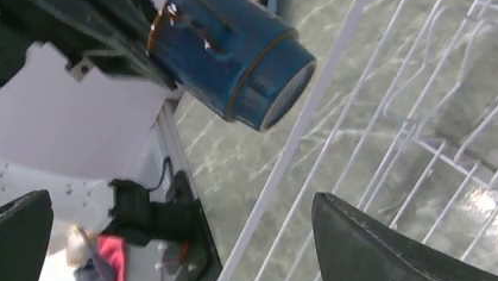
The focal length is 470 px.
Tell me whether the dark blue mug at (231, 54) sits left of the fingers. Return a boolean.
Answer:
false
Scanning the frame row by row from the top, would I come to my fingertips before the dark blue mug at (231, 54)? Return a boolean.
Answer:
False.
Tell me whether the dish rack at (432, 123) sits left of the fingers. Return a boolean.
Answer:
false
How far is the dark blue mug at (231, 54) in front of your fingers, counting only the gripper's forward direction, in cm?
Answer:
That'd be 10.6 cm.
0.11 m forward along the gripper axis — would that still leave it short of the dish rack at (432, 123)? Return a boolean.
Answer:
true
